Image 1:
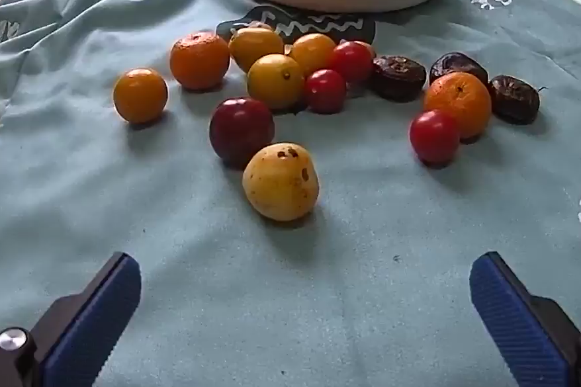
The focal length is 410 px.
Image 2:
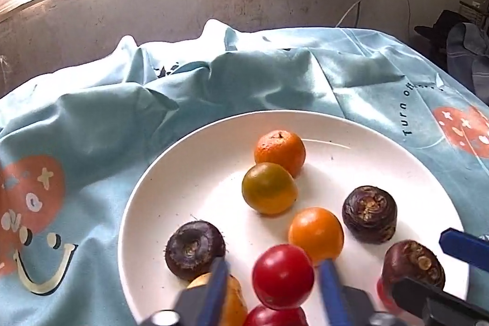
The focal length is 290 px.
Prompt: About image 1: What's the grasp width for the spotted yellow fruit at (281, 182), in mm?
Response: 37

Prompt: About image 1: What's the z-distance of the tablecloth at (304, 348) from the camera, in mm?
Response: 150

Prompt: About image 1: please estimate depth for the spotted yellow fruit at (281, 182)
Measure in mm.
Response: 192

